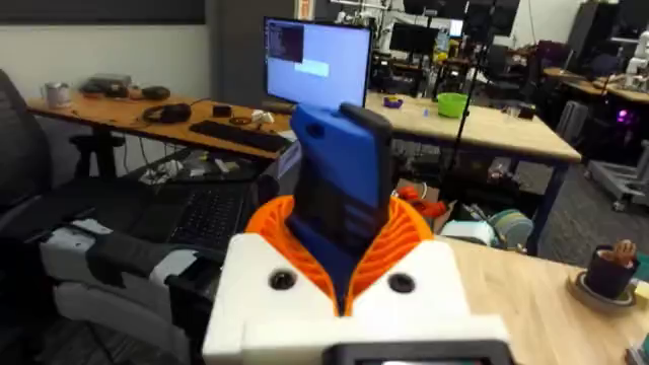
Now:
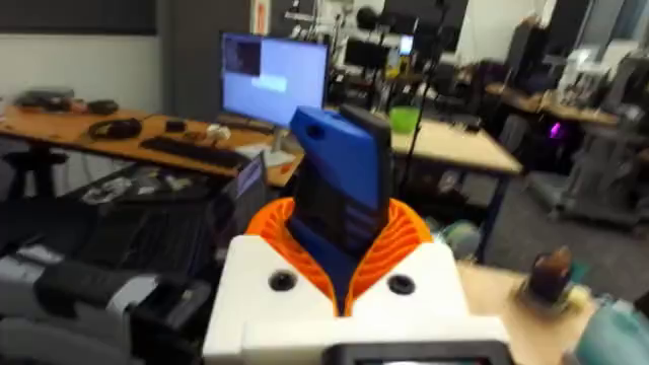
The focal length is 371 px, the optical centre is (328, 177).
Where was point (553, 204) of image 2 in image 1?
[618, 194]
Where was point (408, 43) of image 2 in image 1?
[458, 25]
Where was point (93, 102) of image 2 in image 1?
[147, 89]
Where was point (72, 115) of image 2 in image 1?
[129, 100]
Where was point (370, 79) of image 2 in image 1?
[417, 63]
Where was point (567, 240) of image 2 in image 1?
[633, 232]
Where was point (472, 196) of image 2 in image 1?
[525, 183]
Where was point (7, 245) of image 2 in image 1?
[64, 218]
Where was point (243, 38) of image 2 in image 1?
[287, 23]
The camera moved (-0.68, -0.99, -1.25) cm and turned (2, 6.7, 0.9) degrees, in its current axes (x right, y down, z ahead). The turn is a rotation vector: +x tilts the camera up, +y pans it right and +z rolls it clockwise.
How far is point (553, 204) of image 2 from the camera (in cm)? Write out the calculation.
In image 1: (618, 194)
Lens distortion: small
Corrected for the turn = (618, 194) rotated by (-2, -6.7, -0.9) degrees = (554, 201)
Parallax in y = 201 - 204 = -3 px, too small to triangulate
Depth ≈ 361.5 cm
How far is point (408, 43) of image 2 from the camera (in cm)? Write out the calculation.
In image 1: (458, 25)
Lens distortion: small
Corrected for the turn = (458, 25) rotated by (-2, -6.7, -0.9) degrees = (407, 43)
Parallax in x = 407 - 408 = -1 px, too small to triangulate
Depth ≈ 527.0 cm
